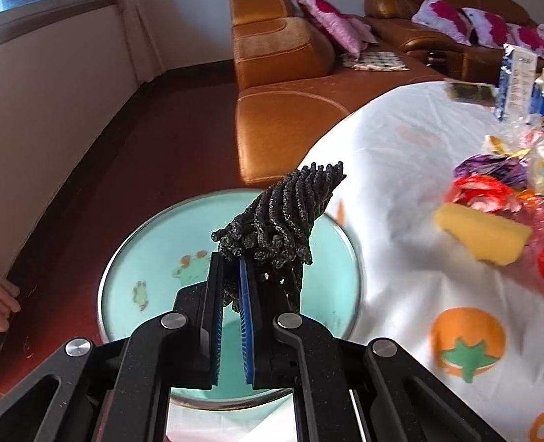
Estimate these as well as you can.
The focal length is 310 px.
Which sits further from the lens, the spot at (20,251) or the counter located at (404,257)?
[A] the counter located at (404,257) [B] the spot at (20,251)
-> B
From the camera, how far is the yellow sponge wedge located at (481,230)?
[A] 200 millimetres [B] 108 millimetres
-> A
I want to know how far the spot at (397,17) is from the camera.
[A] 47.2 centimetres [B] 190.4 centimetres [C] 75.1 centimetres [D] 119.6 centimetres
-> B
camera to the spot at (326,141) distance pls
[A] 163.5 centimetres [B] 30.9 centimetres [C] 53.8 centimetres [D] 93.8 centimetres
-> C
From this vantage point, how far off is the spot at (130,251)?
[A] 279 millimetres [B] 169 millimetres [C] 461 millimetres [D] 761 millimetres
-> A
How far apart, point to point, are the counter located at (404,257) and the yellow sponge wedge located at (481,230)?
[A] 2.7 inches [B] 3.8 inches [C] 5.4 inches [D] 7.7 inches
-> A
